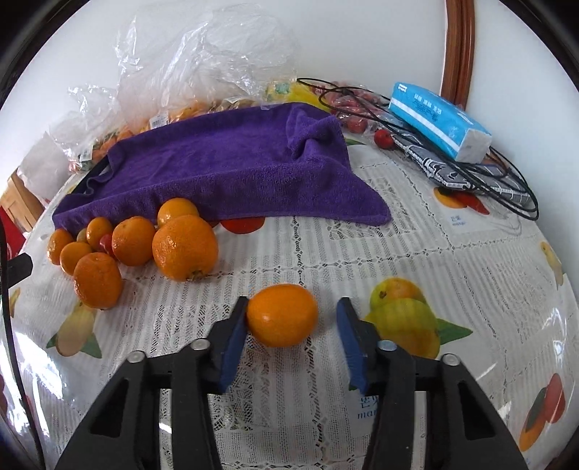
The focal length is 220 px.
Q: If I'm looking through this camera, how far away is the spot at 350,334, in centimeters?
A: 8.8 centimeters
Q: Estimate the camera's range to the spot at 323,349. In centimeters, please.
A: 10.8 centimeters
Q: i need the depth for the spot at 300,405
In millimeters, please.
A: 87 millimeters
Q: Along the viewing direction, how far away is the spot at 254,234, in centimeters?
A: 16.6 centimeters
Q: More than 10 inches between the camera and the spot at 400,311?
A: nope
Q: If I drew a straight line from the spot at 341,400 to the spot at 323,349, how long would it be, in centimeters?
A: 3.0 centimeters
